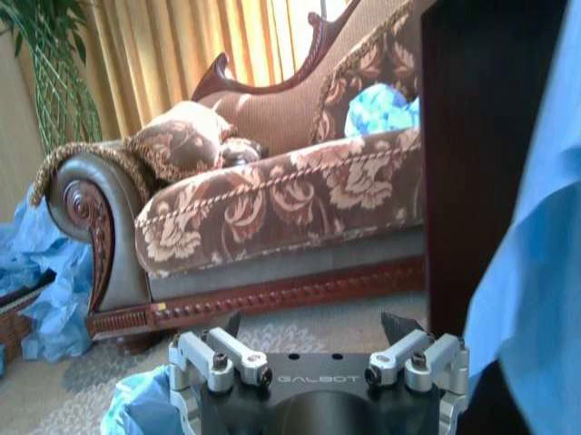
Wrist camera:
> I want the depth gap: how far behind the blue bag seen at <141, 408> is point <124, 299>? Roughly is fine.
About 568 millimeters.
> Would you say point <386, 169> lies more than 1900 millimeters from where the camera is? Answer yes or no.
no
> Need depth of point <428, 163> from the camera. Roughly is fine.
Estimated at 564 millimeters.
> What depth does the camera see point <32, 392> at? Roughly is fine.
1072 millimeters from the camera.
